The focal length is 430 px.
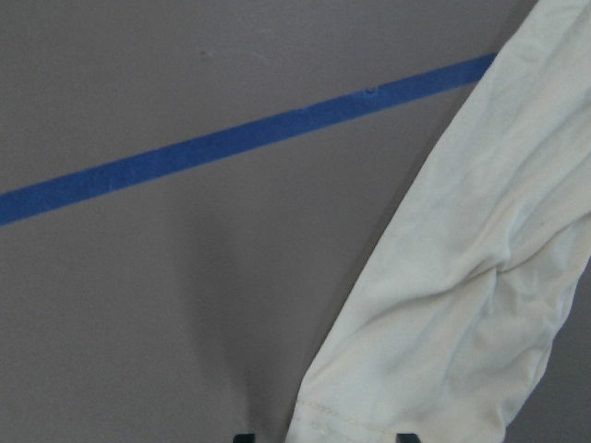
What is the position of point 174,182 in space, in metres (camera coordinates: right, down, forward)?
(-0.043, -0.015, 0.154)

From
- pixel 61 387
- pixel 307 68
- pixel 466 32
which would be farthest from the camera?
pixel 466 32

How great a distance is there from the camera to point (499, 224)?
0.186 meters

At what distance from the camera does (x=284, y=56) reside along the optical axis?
16.6cm

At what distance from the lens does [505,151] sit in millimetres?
189

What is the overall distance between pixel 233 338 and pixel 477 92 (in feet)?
0.474

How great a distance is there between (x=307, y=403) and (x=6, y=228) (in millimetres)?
121

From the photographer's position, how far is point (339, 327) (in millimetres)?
168

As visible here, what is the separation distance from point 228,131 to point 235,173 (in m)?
0.016

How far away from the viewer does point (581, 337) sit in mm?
207

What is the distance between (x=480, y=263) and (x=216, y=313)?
11.3cm

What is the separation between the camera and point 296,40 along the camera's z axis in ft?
0.548

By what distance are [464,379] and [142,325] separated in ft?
0.438

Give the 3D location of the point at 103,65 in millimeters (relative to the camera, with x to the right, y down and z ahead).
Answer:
(-66, -55, 148)

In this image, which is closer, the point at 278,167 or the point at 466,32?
the point at 278,167

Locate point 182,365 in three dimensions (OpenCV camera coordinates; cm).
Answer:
(-4.1, 5.1, 15.5)

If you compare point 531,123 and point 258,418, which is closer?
point 258,418

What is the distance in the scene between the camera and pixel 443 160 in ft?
0.596

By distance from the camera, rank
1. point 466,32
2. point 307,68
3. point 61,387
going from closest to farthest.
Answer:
point 61,387 < point 307,68 < point 466,32

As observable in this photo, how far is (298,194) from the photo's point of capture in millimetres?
167

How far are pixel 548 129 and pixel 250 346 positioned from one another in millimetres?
162

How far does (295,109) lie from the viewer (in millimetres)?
167
